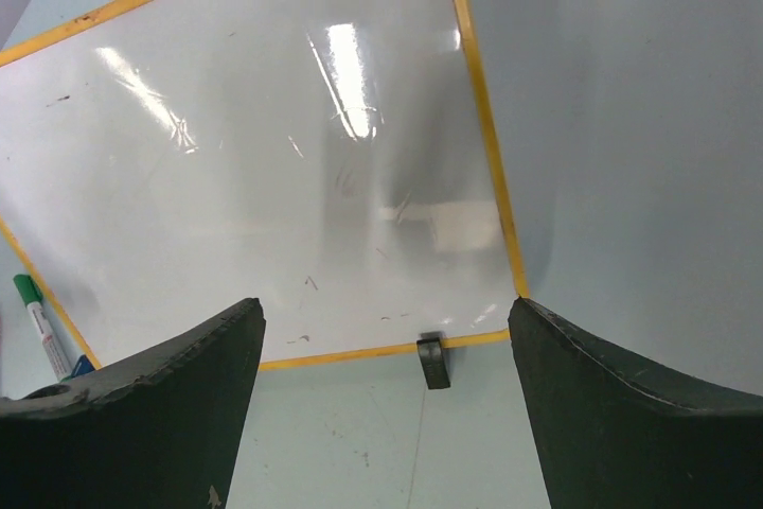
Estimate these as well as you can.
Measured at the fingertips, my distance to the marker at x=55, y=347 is 14 in.
